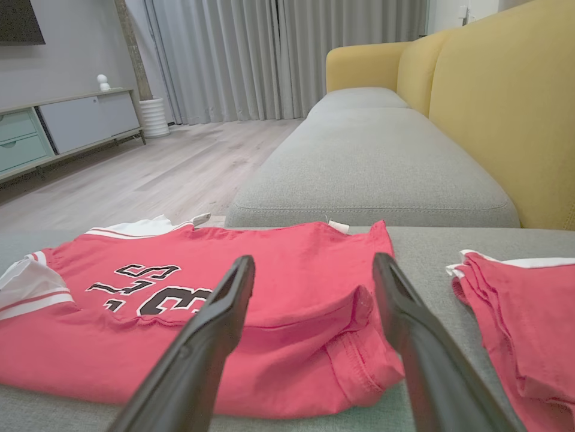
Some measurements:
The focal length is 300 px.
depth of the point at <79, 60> Approximately 2.65 m
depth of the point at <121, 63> Approximately 3.08 m
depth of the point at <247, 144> Approximately 2.54 m
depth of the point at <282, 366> Approximately 0.18 m
